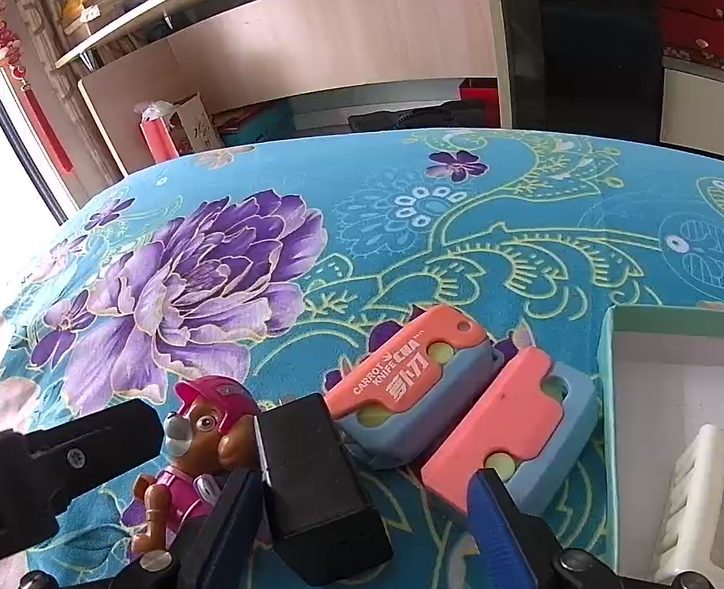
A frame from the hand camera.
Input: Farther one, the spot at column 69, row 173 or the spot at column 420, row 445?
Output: the spot at column 69, row 173
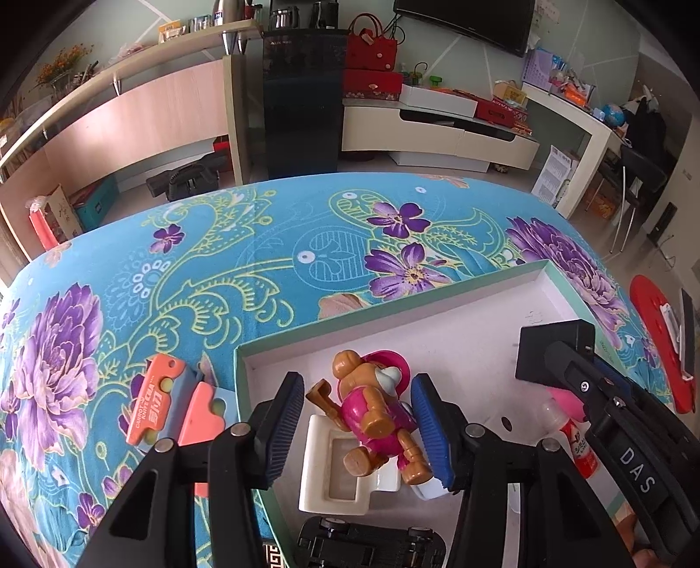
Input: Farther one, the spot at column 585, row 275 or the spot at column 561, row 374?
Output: the spot at column 585, row 275
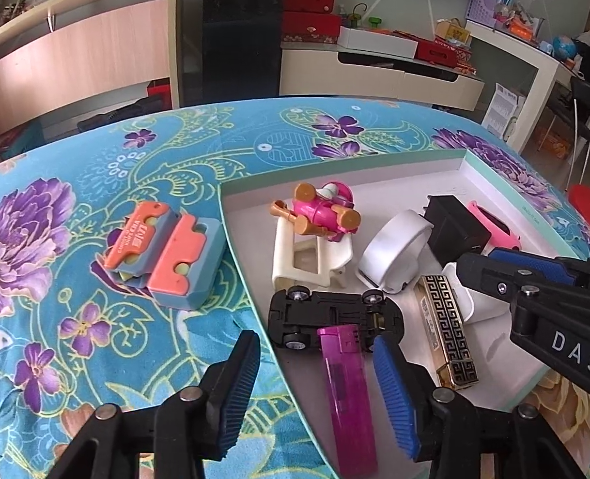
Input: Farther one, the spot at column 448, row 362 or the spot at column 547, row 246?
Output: the spot at column 547, row 246
